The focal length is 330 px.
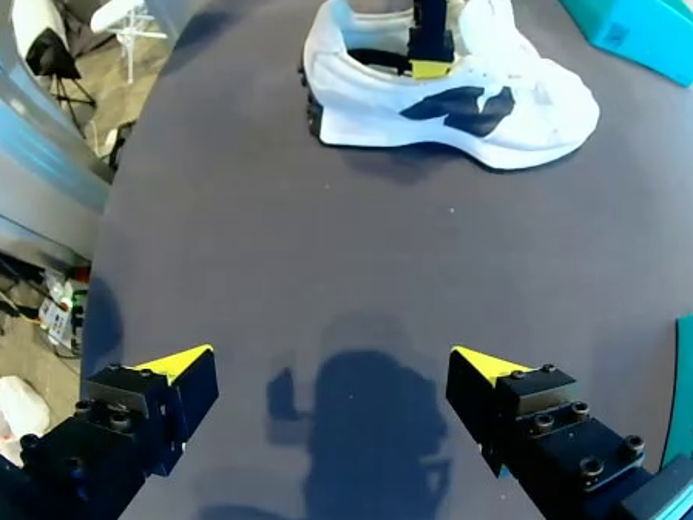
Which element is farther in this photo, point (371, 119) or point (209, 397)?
point (371, 119)

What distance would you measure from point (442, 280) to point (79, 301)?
100.5cm

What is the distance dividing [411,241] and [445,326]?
0.240 ft

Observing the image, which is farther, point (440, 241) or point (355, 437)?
point (440, 241)

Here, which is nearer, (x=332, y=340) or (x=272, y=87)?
(x=332, y=340)

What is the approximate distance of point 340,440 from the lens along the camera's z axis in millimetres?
224

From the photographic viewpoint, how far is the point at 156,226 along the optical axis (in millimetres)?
281

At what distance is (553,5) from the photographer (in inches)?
13.30

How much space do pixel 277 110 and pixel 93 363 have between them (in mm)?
331

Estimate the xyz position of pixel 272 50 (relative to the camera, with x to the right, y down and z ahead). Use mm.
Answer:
(-89, -256, 330)

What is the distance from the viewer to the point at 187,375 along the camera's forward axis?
0.296 ft

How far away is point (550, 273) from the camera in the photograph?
242 millimetres

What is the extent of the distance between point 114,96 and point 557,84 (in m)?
2.123

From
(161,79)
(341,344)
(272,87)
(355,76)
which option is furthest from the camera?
(161,79)

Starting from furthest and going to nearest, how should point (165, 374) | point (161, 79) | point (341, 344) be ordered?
point (161, 79)
point (341, 344)
point (165, 374)

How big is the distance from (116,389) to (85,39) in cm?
327.6

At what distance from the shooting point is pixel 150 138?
0.311m

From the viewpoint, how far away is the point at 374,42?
0.768 feet

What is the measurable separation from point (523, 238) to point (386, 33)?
0.212m

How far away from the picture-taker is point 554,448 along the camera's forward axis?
52 millimetres

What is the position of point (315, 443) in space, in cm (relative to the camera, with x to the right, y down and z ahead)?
(-2.3, 14.4, 22.5)

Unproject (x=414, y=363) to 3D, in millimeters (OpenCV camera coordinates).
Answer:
(52, 79, 235)

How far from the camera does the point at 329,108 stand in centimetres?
24.5
